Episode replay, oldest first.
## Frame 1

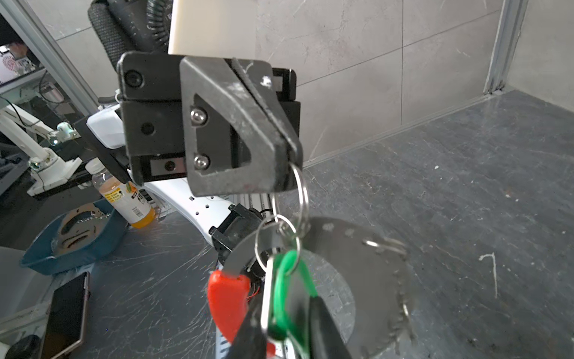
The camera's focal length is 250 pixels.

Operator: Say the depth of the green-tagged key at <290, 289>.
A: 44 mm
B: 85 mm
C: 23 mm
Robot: B
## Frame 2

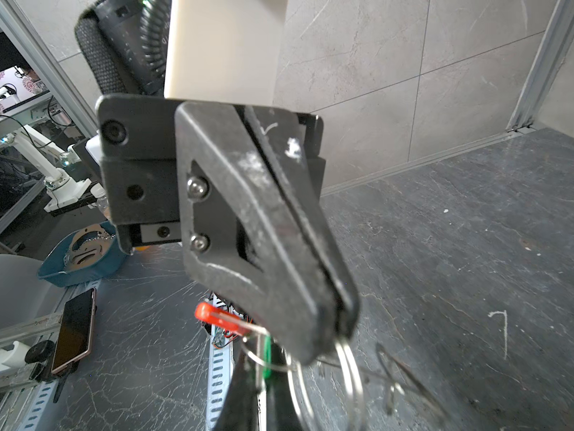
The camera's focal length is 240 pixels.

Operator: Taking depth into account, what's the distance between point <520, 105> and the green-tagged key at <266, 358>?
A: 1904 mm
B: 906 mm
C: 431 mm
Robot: B
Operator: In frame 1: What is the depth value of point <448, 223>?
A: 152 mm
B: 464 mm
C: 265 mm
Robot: B
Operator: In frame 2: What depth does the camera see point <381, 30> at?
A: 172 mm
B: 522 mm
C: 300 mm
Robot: B
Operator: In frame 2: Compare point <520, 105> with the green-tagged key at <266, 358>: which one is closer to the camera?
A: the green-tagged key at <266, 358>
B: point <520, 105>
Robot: A
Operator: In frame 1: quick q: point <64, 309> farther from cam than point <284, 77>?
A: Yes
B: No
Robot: A
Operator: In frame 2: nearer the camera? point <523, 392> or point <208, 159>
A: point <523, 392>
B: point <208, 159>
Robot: B
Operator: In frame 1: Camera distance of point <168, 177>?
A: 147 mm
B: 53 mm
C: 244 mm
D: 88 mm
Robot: A
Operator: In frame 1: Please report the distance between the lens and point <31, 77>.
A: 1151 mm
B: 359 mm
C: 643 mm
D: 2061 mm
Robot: C
